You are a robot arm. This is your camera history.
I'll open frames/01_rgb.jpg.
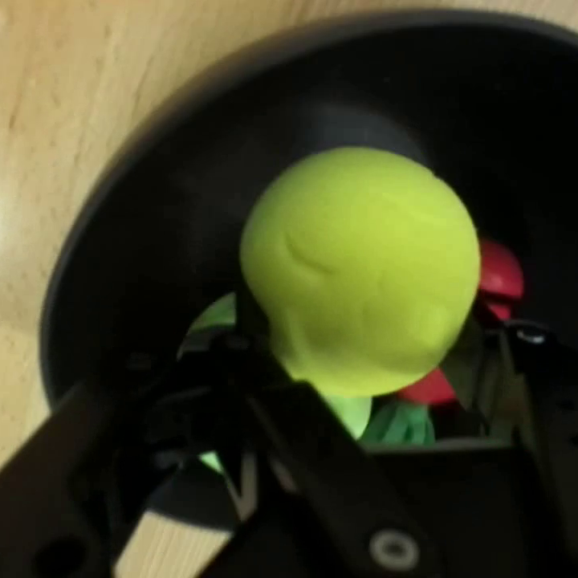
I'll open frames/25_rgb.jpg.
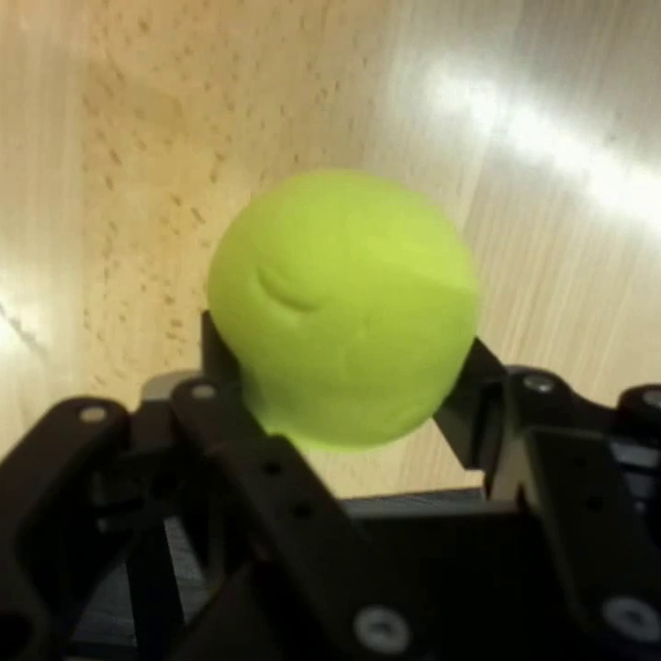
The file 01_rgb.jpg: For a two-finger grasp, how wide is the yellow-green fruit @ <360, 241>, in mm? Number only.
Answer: 53
